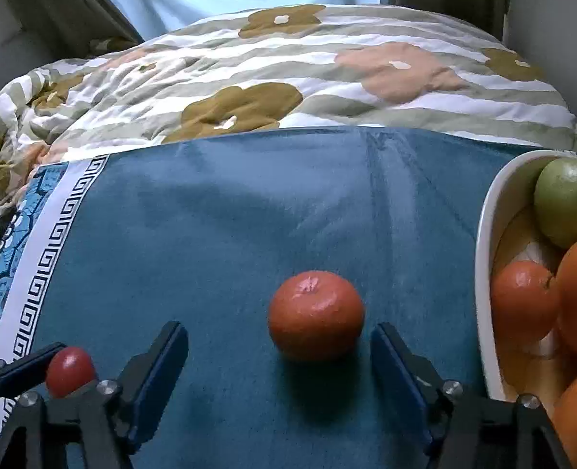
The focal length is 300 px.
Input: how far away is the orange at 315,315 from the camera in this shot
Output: 0.101 m
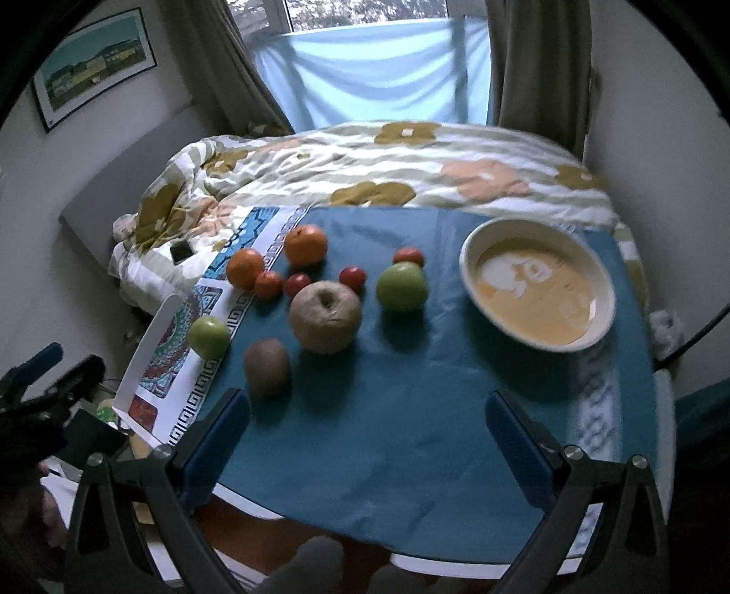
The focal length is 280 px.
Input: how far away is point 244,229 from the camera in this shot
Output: 0.458 m
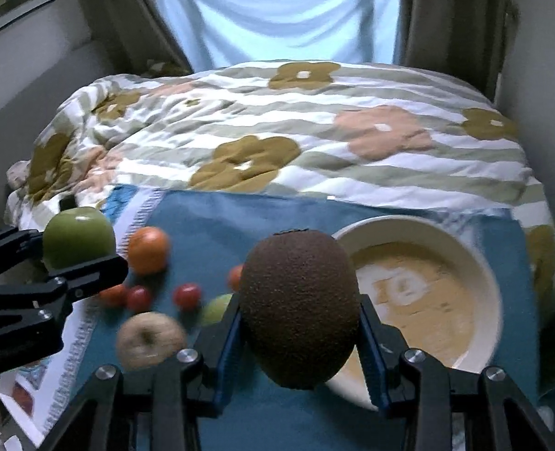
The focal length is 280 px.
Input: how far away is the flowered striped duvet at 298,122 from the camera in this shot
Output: 0.802 m
